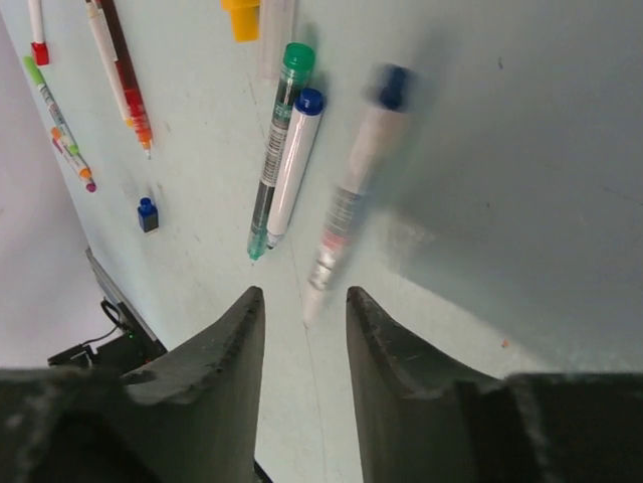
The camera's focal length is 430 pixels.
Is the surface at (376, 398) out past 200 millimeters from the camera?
no
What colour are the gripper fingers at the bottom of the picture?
The gripper fingers are black.
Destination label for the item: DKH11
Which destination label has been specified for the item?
The label is DKH11.
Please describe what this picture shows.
The picture shows a two-fingered gripper over a pale surface on which several pens and markers of various colours are scattered.
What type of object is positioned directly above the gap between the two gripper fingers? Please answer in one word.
Marker
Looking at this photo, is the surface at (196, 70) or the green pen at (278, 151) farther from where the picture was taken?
surface at (196, 70)
